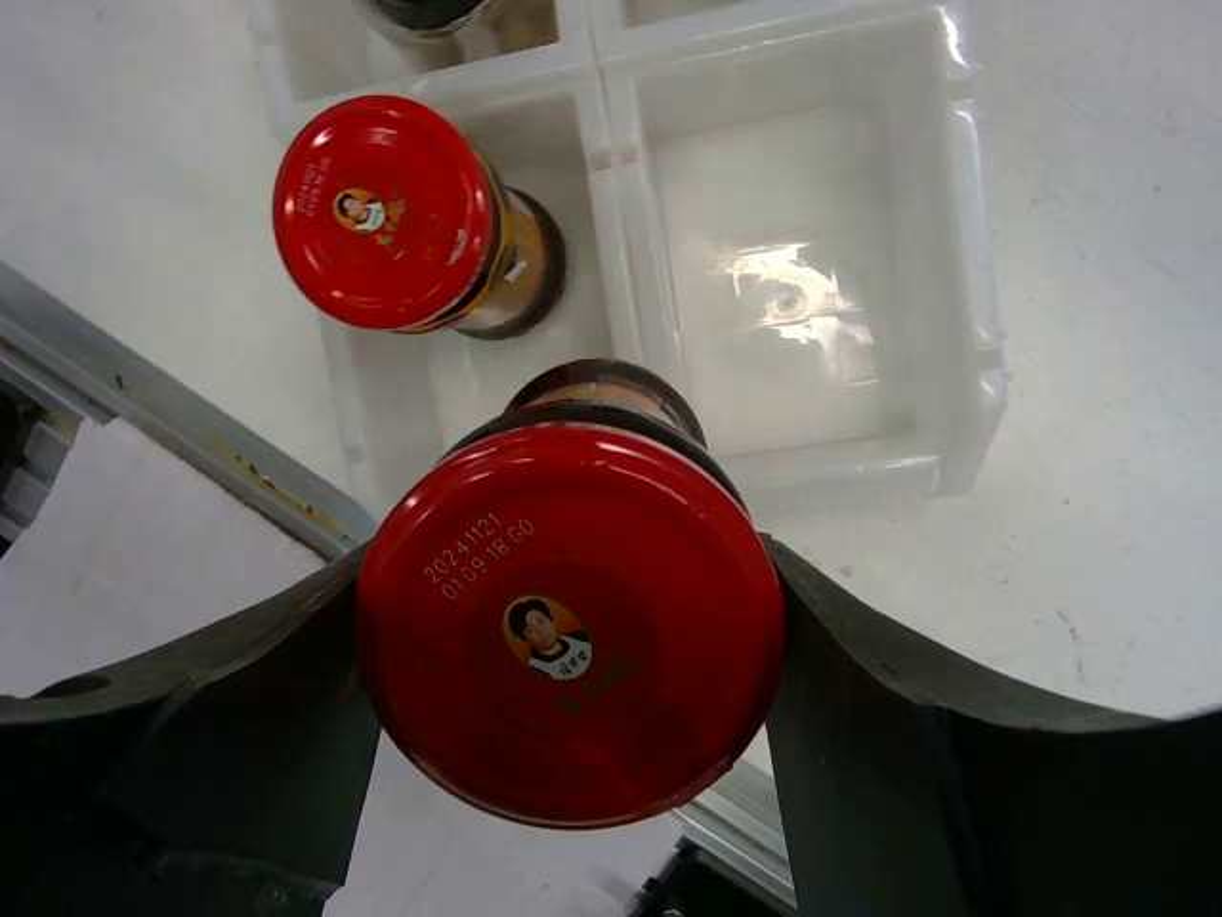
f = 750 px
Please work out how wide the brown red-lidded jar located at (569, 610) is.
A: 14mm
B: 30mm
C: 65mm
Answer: C
